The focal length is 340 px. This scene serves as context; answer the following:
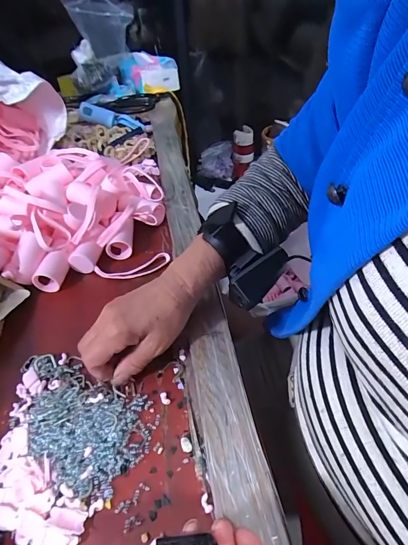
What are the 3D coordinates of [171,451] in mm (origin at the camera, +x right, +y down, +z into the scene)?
(-26, 145, 274)

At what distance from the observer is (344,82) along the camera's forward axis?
0.20 metres

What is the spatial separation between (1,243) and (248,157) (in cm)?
108.6

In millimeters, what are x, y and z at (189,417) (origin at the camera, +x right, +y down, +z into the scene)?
(-12, 124, 291)

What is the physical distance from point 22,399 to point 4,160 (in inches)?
14.35

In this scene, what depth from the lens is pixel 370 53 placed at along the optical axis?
182mm

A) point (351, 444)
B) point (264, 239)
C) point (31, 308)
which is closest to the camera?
point (351, 444)

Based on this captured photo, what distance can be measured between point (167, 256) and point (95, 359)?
17.1 cm

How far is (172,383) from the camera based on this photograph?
315mm

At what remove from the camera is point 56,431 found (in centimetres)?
28.0

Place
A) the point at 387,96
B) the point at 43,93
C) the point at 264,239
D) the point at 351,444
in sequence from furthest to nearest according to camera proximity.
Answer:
the point at 43,93 → the point at 264,239 → the point at 351,444 → the point at 387,96

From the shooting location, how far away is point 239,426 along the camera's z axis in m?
0.27

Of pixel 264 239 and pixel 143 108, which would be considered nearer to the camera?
pixel 264 239

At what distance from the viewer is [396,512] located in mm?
198

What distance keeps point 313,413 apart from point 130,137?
1.760 ft

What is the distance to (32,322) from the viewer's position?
0.38m

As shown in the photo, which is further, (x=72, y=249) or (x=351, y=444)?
(x=72, y=249)

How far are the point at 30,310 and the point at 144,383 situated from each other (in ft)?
0.56

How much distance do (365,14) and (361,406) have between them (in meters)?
0.23

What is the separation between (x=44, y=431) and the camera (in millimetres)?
280

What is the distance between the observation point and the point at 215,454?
0.835 ft

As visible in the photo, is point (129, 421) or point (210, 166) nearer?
point (129, 421)

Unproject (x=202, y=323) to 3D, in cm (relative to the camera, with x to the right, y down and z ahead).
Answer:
(-0.2, 5.2, 34.3)
